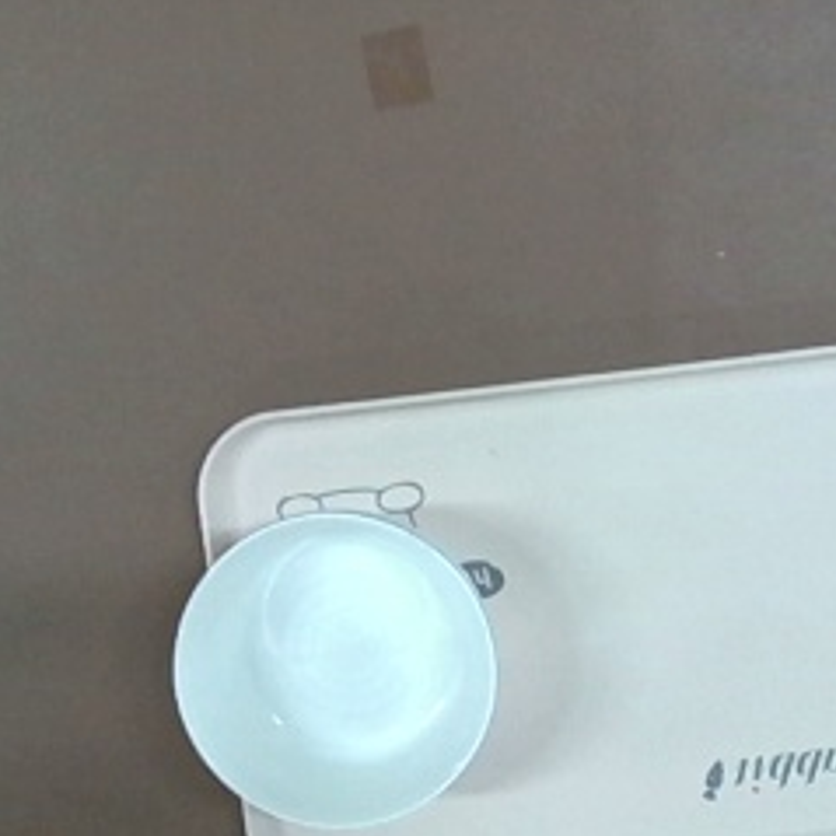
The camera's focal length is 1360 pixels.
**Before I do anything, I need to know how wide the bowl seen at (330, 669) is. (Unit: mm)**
About 119 millimeters, judging by the image.

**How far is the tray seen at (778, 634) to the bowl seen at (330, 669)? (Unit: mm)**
Estimated: 182 millimeters.

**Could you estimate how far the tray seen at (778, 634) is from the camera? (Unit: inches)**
Maybe 21.8 inches.

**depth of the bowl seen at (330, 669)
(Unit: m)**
Depth: 0.541 meters.

